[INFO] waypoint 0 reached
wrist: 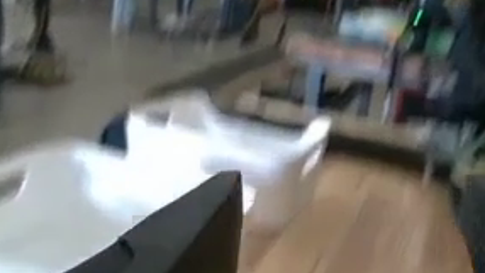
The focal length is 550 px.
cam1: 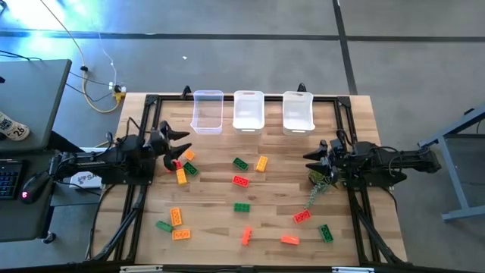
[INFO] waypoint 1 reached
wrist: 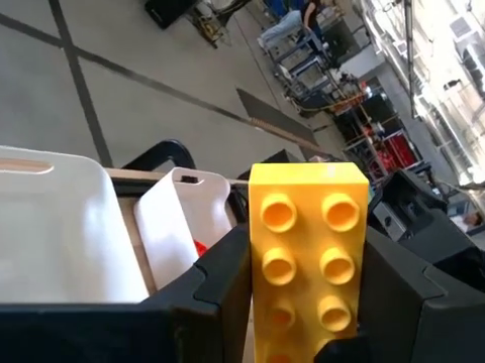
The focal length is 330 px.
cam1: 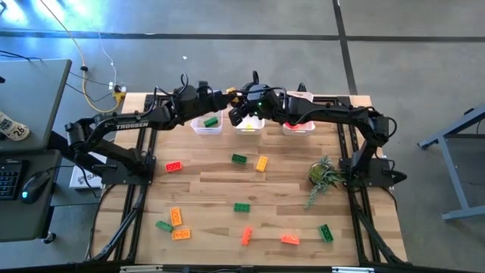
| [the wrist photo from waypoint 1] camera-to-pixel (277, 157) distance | 256.6 centimetres |
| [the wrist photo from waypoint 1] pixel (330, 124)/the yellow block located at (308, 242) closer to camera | the yellow block located at (308, 242) |
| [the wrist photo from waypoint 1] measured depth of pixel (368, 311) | 8.3 centimetres |
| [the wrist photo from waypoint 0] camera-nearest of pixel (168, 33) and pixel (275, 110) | pixel (275, 110) |
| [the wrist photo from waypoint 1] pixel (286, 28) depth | 504.1 centimetres |
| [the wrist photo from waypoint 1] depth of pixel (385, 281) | 7.3 centimetres |
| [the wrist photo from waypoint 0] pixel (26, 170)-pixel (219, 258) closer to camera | pixel (219, 258) |
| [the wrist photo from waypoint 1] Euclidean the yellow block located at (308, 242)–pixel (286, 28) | 554.0 centimetres |
